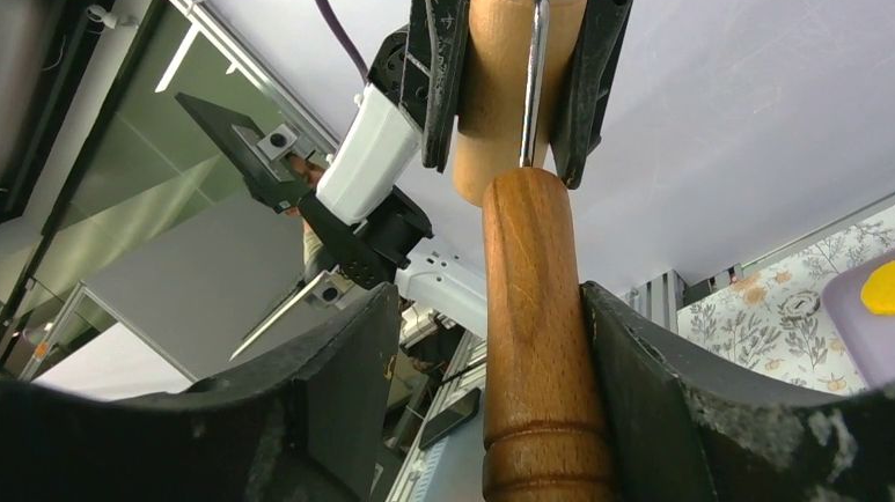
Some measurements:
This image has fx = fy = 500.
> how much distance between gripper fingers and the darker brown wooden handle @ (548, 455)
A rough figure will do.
Roughly 6 cm
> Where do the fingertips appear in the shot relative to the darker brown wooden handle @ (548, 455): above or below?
Above
